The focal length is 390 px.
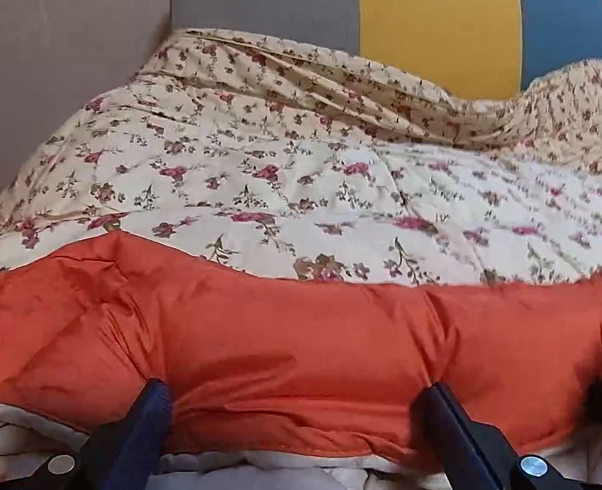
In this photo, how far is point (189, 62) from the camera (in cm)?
67.0

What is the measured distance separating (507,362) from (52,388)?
0.139m

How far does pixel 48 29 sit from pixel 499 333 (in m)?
1.366

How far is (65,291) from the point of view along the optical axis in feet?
0.439

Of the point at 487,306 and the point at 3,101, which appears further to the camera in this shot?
the point at 3,101

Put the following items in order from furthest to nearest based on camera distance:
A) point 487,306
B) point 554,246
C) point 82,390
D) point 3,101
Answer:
point 3,101
point 554,246
point 487,306
point 82,390

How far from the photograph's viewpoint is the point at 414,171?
40.0 centimetres

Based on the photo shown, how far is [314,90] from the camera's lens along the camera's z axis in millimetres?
696

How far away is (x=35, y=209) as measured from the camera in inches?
12.42

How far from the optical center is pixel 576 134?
723 mm

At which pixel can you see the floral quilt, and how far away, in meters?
(300,184), 0.388 meters

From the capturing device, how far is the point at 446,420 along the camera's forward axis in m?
0.087

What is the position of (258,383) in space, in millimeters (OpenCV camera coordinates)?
(-11, 36, 97)

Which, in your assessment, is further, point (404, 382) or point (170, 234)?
point (170, 234)

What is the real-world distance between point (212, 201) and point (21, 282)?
0.245 metres

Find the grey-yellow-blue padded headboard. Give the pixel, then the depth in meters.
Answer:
(425, 9), 0.657 meters

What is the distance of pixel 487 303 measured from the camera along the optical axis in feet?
0.397

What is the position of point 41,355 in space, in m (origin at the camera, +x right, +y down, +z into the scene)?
(-0.081, 0.032, 0.097)

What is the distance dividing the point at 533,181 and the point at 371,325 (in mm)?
439
